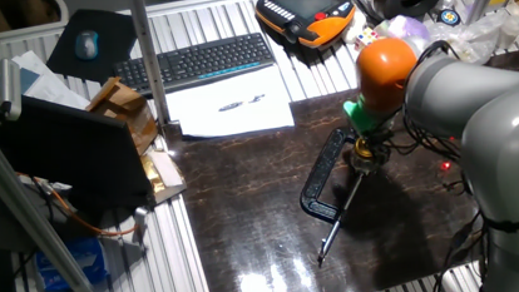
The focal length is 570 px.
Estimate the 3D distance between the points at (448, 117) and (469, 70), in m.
0.082
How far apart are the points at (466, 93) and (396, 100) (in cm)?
24.1
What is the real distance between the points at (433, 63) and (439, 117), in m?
0.108
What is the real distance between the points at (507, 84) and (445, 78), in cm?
10.0
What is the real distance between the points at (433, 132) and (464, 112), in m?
0.075
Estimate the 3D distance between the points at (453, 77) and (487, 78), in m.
0.054
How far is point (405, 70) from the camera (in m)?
1.087
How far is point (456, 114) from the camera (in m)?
0.927
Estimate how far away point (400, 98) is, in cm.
113.2
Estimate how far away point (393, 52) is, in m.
1.084
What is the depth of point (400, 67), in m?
1.081
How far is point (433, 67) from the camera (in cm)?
97.2
